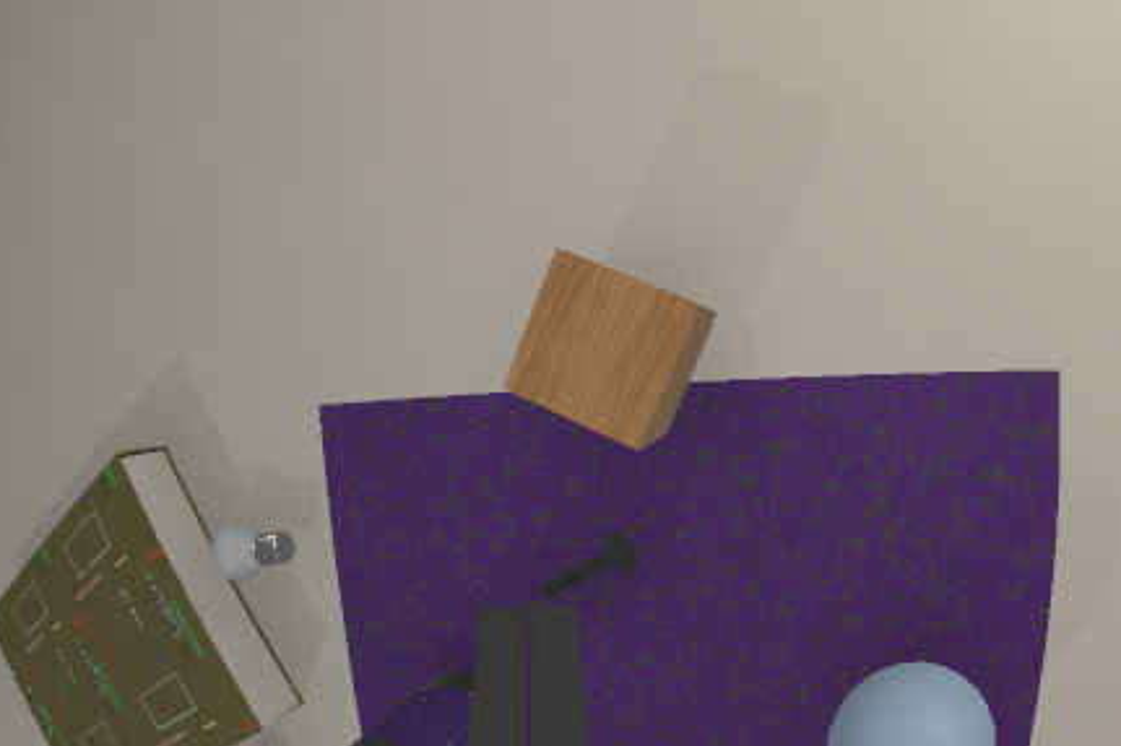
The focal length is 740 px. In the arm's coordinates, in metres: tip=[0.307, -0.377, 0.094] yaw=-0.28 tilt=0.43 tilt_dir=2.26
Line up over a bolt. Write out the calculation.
Bolt: at (594, 565)
Going straight down, the gripper lands at: (664, 496)
Gap right in the picture ≈ -0.022 m
Gap up in the picture ≈ -0.025 m
Picture right, in the arm's axes = (cos(yaw), sin(yaw)) = (cos(-0.28), sin(-0.28)) = (0.961, -0.276)
Picture up, in the arm's axes = (-sin(yaw), cos(yaw)) = (0.276, 0.961)
Move = gap right · picture right + gap up · picture up = -0.022 · (0.961, -0.276) + (-0.025) · (0.276, 0.961) = (-0.028, -0.018) m
Goal = tip + move = (0.307, -0.377) + (-0.028, -0.018) = (0.279, -0.395) m
Distance to move = √((-0.028)² + (-0.018)²) = 0.033 m
Lined up to begin with (within 0.02 m)? 0.033 ≥ 0.02, so no
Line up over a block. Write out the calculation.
Block: at (609, 349)
Going straight down, the gripper lands at: (664, 496)
Gap right in the picture ≈ -0.009 m
Gap up in the picture ≈ 0.049 m
Picture right, in the arm's axes = (cos(yaw), sin(yaw)) = (cos(-0.28), sin(-0.28)) = (0.961, -0.276)
Picture up, in the arm's axes = (-sin(yaw), cos(yaw)) = (0.276, 0.961)
Move = gap right · picture right + gap up · picture up = -0.009 · (0.961, -0.276) + 0.049 · (0.276, 0.961) = (0.005, 0.050) m
Goal = tip + move = (0.307, -0.377) + (0.005, 0.050) = (0.312, -0.327) m
Distance to move = √(0.005² + 0.050²) = 0.050 m
Lined up to begin with (within 0.02 m)? 0.050 ≥ 0.02, so no
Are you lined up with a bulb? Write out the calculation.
Bulb: at (248, 549)
Going straight down, the gripper lands at: (664, 496)
Gap right in the picture ≈ -0.172 m
Gap up in the picture ≈ -0.036 m
Picture right, in the arm's axes = (cos(yaw), sin(yaw)) = (cos(-0.28), sin(-0.28)) = (0.961, -0.276)
Picture up, in the arm's axes = (-sin(yaw), cos(yaw)) = (0.276, 0.961)
Move = gap right · picture right + gap up · picture up = -0.172 · (0.961, -0.276) + (-0.036) · (0.276, 0.961) = (-0.175, 0.013) m
Goal = tip + move = (0.307, -0.377) + (-0.175, 0.013) = (0.132, -0.364) m
Distance to move = √((-0.175)² + 0.013²) = 0.175 m
Lined up (within 0.02 m)? 0.175 ≥ 0.02, so no
